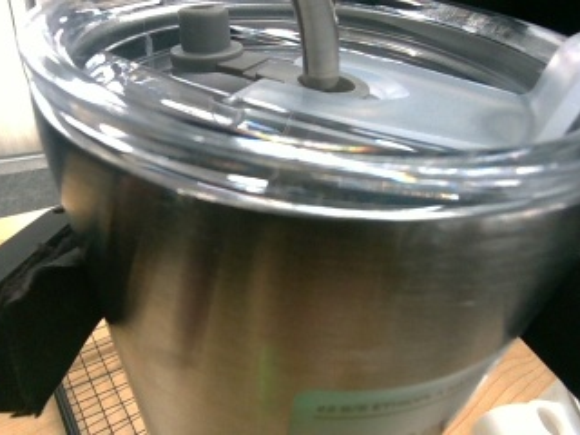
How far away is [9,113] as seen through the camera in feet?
5.720

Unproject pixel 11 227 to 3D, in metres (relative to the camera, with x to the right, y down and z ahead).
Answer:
(-0.282, 0.010, 0.383)

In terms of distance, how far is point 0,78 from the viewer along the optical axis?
1.721 meters

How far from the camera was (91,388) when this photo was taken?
0.274 m

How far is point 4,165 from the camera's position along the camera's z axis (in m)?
1.476

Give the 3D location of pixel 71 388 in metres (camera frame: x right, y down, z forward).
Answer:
(-0.155, 0.122, 0.270)

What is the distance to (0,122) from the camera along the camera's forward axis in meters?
1.664

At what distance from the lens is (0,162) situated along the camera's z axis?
1485mm

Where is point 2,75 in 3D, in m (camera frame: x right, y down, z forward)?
(-1.300, -0.644, 1.708)

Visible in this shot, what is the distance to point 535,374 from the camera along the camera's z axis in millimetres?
364

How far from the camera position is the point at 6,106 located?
5.782 ft

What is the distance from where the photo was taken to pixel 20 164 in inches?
59.26
